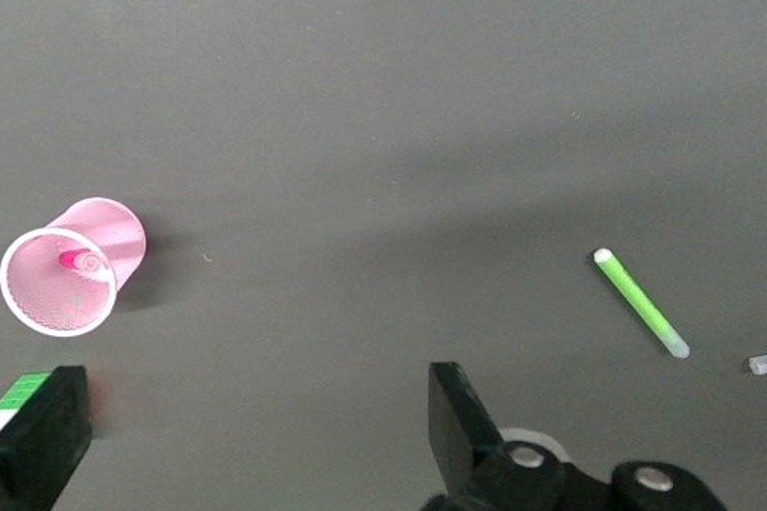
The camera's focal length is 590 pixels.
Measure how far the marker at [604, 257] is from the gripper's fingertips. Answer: 0.448 m
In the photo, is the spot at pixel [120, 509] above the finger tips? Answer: no
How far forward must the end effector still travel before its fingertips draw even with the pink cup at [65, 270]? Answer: 0.355 m
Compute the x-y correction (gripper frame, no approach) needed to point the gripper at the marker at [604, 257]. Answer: right: 0.280 m and down: 0.037 m
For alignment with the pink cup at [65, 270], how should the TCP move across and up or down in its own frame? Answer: left: 0.197 m and down: 0.051 m
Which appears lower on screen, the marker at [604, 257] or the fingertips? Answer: the fingertips
